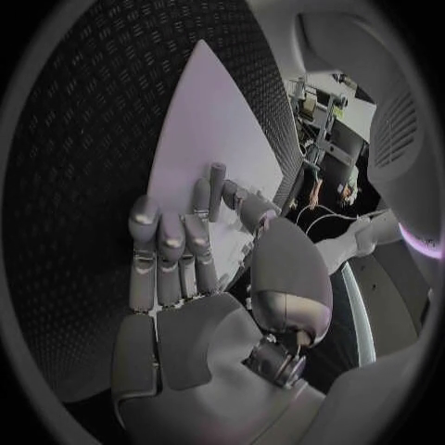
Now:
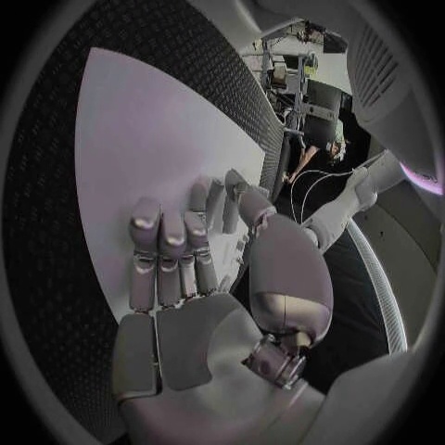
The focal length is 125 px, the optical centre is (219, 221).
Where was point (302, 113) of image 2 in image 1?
[322, 149]
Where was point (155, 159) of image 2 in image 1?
[215, 151]
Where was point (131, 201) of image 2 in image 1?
[190, 175]
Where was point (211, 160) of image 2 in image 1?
[247, 168]
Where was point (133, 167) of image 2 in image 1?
[200, 149]
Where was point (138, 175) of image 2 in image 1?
[201, 157]
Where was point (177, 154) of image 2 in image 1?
[229, 154]
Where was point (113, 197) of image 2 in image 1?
[180, 165]
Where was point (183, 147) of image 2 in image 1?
[233, 150]
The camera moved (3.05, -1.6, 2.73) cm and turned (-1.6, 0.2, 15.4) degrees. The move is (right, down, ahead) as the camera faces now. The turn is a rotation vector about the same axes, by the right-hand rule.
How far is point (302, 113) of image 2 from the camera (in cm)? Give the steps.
In image 1: (322, 149)
Lens distortion: too large to triangulate
Depth by eye ≈ 79.8 cm
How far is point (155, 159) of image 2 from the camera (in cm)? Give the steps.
In image 1: (215, 151)
Lens distortion: too large to triangulate
Depth by eye ≈ 8.5 cm
